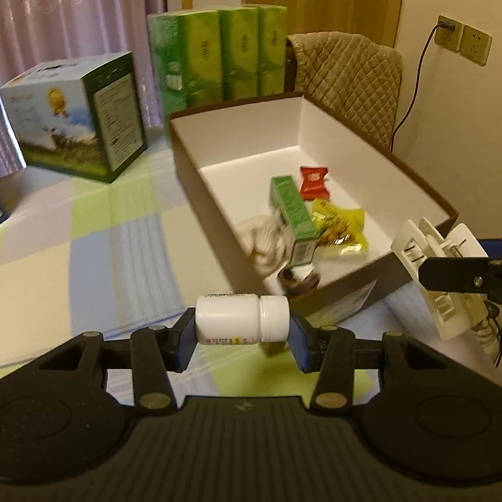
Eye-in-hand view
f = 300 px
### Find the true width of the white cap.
1.3cm

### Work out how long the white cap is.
2.1cm

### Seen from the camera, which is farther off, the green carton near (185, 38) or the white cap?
The green carton

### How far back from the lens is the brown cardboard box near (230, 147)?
50.3cm

